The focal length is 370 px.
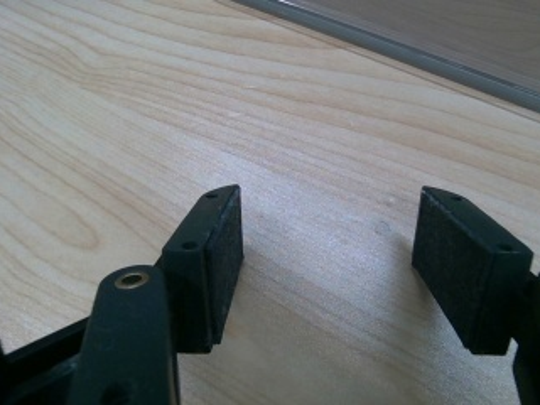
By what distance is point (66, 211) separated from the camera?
12.0 centimetres

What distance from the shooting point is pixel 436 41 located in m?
0.147

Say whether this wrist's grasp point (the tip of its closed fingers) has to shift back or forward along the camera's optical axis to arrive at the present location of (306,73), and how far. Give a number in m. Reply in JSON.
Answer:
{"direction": "forward", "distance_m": 0.033}

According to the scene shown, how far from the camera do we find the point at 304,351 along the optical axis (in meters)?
0.094

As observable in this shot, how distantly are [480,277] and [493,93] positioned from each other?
0.099 metres

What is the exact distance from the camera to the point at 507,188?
11.3 cm

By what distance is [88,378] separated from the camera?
47 mm

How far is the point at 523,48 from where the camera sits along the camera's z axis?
143 mm

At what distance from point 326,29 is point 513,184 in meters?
0.098

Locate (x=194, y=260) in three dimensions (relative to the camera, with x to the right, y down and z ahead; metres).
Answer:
(-0.013, 0.010, 0.066)

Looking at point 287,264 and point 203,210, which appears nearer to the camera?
point 203,210

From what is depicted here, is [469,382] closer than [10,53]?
Yes

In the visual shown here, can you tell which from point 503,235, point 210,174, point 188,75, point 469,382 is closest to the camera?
point 503,235

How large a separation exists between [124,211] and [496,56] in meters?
0.153

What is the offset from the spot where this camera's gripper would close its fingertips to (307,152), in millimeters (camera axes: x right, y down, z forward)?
(-5, -23, 14)

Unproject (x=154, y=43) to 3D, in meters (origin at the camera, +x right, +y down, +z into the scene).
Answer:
(-0.048, -0.067, 0.159)

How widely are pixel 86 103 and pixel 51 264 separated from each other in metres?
0.064

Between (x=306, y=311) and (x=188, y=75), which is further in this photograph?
(x=188, y=75)

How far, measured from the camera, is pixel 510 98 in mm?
131

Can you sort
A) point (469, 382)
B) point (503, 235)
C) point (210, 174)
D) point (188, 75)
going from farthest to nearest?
point (188, 75)
point (210, 174)
point (469, 382)
point (503, 235)

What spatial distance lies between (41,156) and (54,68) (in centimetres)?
4.5

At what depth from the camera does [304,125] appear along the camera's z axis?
131 mm

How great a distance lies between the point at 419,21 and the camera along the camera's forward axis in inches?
6.06

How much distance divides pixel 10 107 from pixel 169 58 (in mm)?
61

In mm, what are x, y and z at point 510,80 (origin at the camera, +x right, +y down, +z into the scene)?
(93, -47, 134)

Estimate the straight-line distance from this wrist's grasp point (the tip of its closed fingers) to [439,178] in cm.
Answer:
4.1

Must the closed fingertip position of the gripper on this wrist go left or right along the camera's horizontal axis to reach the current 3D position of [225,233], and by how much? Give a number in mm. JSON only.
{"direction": "left", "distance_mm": 27}
